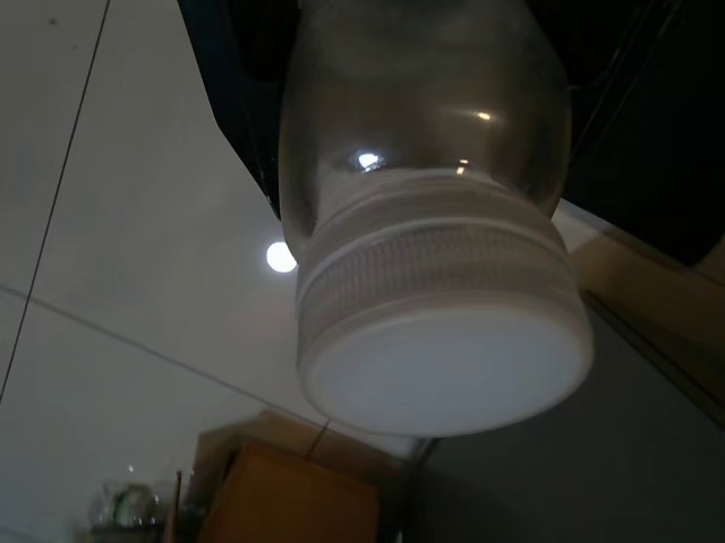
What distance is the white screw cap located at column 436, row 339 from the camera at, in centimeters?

The white screw cap located at column 436, row 339 sits about 6.0 cm away.

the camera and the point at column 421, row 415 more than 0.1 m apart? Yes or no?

No

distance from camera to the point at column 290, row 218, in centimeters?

About 7.6 cm from the camera.

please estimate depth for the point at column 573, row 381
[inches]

About 2.7 in from the camera.

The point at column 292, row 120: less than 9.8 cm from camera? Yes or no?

Yes

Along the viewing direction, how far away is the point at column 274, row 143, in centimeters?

It's about 7.4 cm away.

